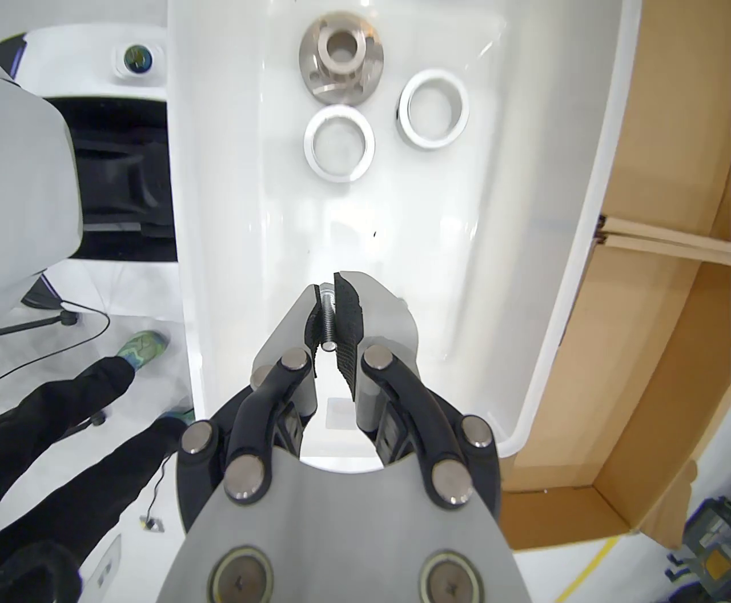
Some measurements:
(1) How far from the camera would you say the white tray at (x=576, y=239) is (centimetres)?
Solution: Around 13.0 cm
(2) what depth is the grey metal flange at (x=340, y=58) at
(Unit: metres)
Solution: Around 0.168 m
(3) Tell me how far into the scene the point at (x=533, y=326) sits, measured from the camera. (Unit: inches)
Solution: Around 6.3 in
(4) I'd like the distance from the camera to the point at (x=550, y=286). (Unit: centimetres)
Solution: Around 14.6 cm
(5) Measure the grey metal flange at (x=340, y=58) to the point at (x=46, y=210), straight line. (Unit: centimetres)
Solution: Around 26.3 cm
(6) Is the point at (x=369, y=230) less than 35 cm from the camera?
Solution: Yes
